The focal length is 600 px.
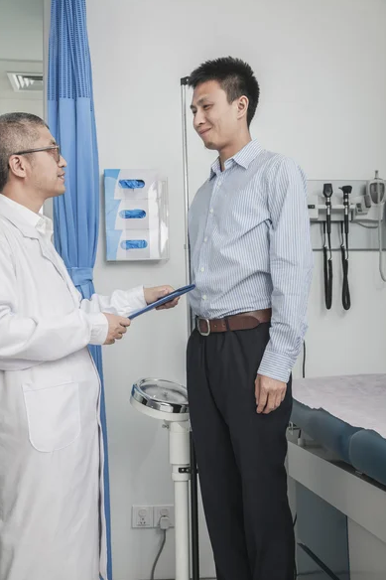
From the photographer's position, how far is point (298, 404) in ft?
6.63

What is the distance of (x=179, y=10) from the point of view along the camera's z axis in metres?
2.71

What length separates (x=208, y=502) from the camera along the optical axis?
168cm

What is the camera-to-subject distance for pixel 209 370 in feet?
5.42

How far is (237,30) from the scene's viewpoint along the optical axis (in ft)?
8.96

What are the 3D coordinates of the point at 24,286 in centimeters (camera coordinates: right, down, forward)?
(-46, -1, 162)

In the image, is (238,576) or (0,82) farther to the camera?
(0,82)

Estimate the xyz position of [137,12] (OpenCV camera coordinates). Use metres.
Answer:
(-0.25, -1.24, 2.69)

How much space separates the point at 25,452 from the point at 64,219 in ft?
3.56

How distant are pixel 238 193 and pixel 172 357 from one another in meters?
1.14

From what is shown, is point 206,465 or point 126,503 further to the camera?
point 126,503

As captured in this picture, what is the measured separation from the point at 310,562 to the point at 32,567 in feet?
3.08

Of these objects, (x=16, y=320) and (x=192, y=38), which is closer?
(x=16, y=320)

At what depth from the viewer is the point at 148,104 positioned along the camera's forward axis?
2.68 metres

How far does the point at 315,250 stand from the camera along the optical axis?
8.97 feet

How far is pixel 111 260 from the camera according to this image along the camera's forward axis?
103 inches

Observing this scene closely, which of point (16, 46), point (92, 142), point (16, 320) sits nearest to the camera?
point (16, 320)

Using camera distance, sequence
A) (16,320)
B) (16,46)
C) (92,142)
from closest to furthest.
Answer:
(16,320) → (92,142) → (16,46)

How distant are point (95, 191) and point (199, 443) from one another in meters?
1.15

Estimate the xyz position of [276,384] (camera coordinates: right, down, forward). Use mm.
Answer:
(211, 240, 1520)

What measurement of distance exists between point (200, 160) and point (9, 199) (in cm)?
114

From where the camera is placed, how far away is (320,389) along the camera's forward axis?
218 cm

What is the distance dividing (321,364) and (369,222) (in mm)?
690
